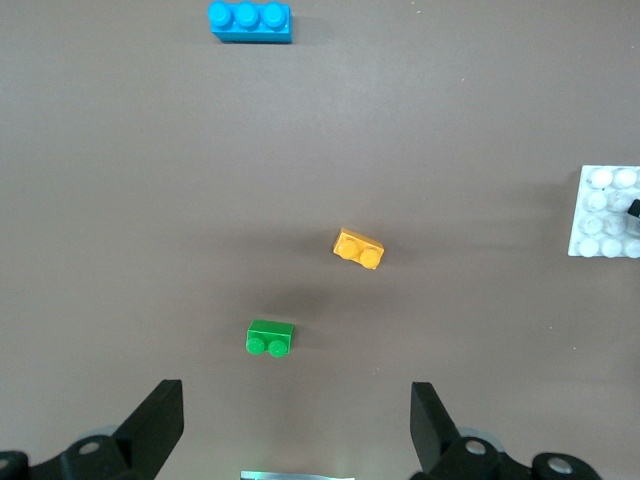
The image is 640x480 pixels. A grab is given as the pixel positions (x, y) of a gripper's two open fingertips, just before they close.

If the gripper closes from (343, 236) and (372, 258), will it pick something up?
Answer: No

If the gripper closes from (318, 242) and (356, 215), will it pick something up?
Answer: No

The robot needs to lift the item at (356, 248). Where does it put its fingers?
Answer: [[350, 263], [365, 230]]

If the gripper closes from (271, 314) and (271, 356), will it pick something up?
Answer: Yes

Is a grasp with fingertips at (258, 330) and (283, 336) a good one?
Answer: No

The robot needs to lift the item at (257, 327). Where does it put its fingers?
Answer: [[240, 333], [300, 343]]

